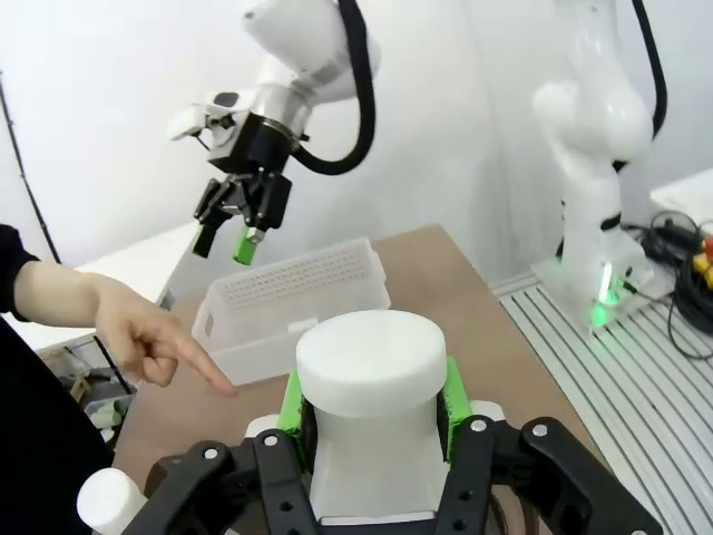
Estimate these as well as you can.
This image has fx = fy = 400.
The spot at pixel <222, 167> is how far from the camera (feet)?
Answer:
1.5 feet
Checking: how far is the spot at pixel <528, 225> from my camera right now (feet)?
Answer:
5.1 feet
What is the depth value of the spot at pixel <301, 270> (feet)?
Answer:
2.3 feet
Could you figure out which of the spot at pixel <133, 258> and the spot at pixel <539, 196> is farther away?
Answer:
the spot at pixel <539, 196>
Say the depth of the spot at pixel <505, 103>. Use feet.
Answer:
4.3 feet
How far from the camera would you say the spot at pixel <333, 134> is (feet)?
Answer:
4.2 feet
